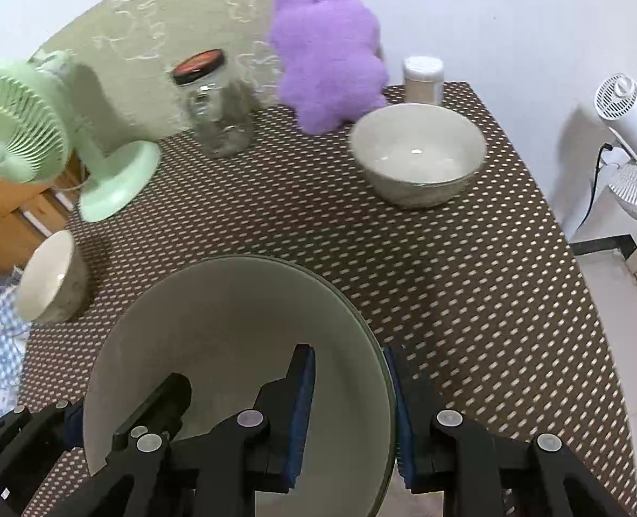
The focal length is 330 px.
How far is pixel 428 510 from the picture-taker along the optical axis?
0.167 meters

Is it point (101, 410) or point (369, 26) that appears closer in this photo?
point (101, 410)

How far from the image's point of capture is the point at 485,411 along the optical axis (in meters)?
0.205

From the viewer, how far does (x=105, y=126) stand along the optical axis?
479 mm

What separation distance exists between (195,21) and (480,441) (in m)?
0.534

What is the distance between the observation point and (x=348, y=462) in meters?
0.098

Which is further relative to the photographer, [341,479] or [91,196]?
[91,196]

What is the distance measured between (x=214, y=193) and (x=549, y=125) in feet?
2.093

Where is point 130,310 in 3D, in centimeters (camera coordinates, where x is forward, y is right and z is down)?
(12.4, -8.1, 2.1)

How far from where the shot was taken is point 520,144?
1.861 feet

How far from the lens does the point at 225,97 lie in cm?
35.6

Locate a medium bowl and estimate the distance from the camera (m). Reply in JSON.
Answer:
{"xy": [419, 155], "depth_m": 0.318}

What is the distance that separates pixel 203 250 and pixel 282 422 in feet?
0.976

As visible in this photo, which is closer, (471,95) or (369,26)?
(369,26)

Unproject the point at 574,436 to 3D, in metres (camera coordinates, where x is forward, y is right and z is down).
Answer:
(0.172, 0.196, 0.138)

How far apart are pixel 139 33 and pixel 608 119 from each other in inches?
28.22

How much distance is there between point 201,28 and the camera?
1.225 feet

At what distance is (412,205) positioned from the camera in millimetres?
290

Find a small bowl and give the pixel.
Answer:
(49, 279)
